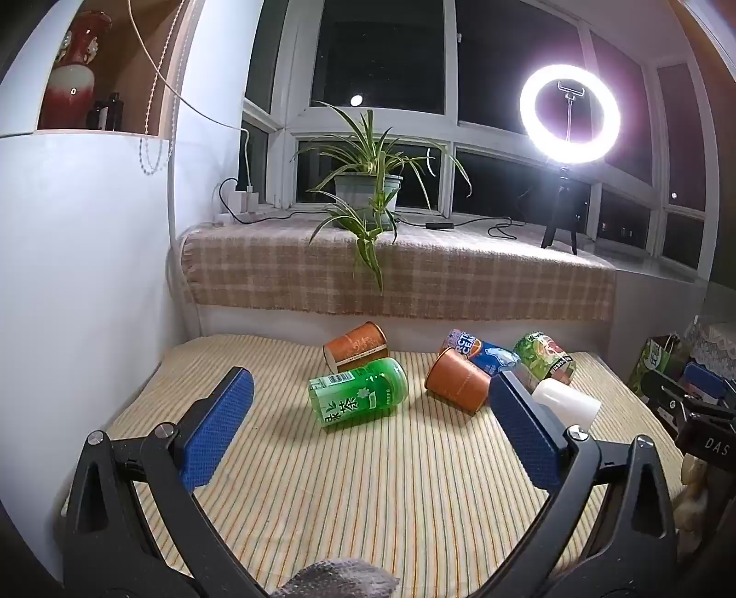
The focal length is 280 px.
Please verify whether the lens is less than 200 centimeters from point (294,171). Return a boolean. true
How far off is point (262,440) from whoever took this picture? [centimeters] about 28.2 centimeters
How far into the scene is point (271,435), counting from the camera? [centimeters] about 29.3 centimeters
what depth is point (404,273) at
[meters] about 0.471 meters
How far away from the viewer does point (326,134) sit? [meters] about 1.062 meters
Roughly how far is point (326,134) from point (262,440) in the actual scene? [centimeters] about 114.9 centimeters
